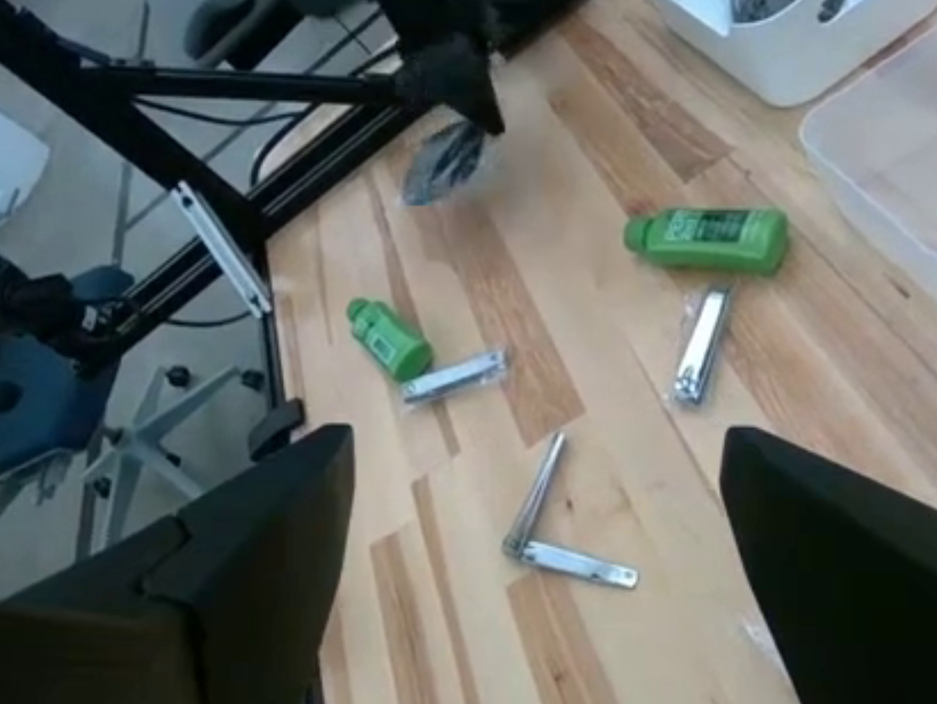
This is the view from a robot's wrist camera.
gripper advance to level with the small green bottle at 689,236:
348 millimeters
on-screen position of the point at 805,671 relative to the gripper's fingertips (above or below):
below
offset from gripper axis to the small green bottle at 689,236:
125 millimeters right, then 50 millimeters down
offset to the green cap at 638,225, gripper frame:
101 millimeters right, then 51 millimeters down, then 383 millimeters forward
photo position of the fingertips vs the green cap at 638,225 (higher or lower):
lower
